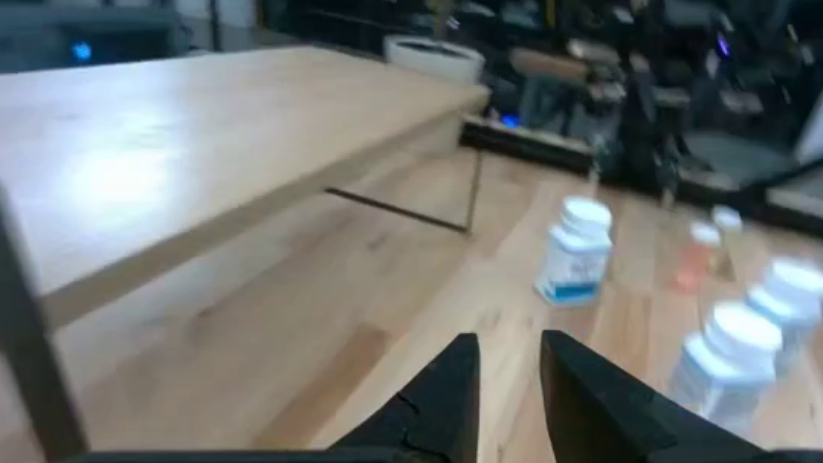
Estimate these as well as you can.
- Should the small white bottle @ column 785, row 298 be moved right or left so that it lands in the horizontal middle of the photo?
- Left
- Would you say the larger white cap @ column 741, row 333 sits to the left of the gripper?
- No
